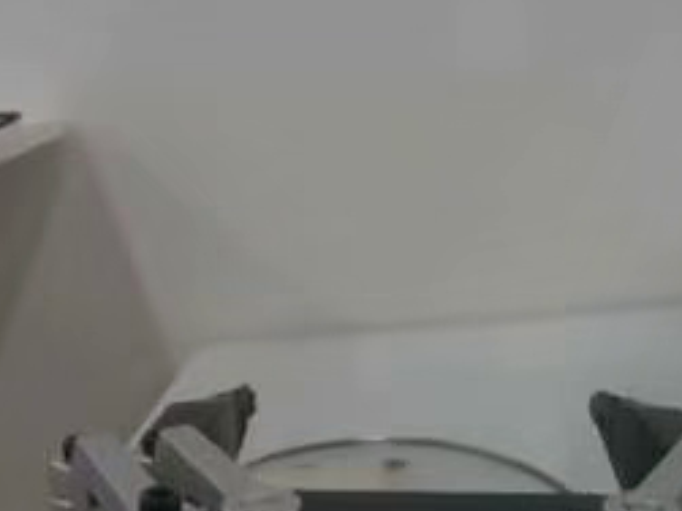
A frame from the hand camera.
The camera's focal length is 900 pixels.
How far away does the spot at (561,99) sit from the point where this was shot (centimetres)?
Roughly 66.0 cm.
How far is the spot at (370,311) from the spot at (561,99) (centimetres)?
Roughly 22.9 cm.
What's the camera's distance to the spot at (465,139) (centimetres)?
Roughly 68.2 cm.
